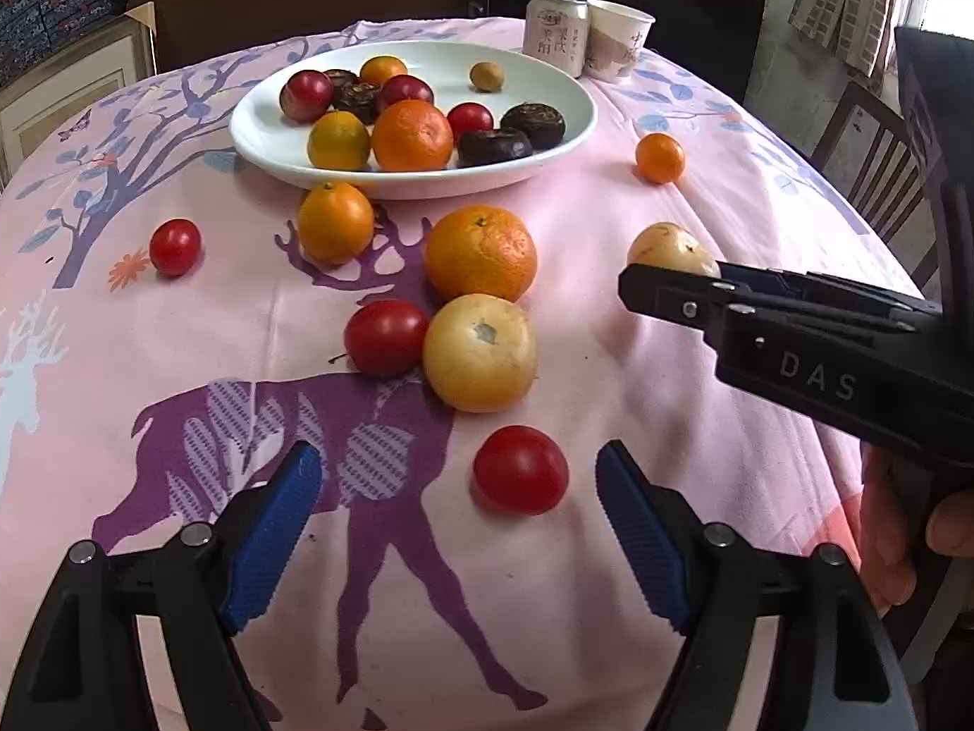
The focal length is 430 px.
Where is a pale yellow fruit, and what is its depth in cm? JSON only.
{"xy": [481, 357], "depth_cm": 14.2}
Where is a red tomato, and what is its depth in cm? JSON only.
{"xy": [520, 468], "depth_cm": 12.8}
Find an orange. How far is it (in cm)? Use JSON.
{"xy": [481, 248], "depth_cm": 16.4}
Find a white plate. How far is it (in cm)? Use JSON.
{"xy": [266, 137], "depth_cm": 26.0}
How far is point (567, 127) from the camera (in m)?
0.265
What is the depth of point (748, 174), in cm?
27.7
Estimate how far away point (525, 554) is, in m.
0.131
